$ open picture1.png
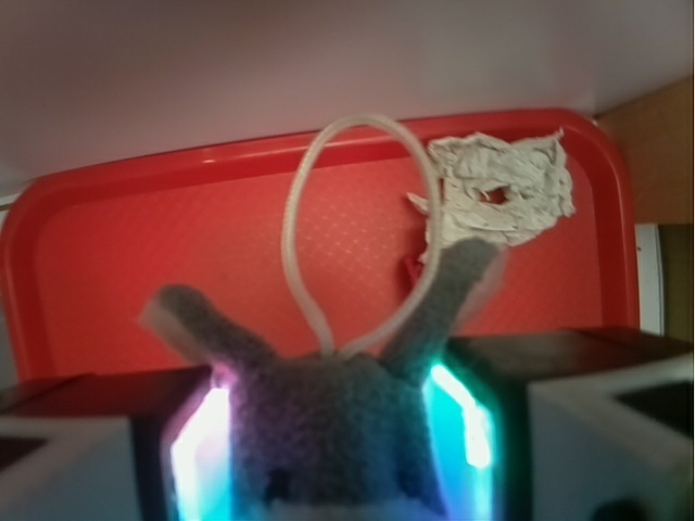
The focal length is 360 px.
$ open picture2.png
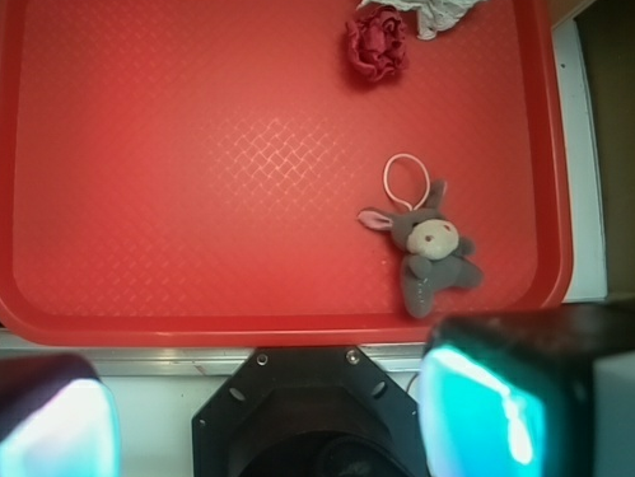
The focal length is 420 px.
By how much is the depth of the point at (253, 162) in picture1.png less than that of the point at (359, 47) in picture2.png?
0.064 meters

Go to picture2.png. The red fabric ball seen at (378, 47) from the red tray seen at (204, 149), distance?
about 0.133 meters

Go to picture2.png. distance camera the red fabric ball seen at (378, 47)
about 0.262 meters

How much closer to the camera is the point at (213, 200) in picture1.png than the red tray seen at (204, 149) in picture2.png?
0.066 meters

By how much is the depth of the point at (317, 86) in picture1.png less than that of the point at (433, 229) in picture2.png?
0.101 meters

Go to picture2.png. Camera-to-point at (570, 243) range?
about 0.299 meters

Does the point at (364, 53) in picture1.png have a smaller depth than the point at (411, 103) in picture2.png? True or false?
true

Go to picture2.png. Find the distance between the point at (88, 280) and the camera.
about 0.273 meters

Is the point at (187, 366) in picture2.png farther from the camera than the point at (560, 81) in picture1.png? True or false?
true

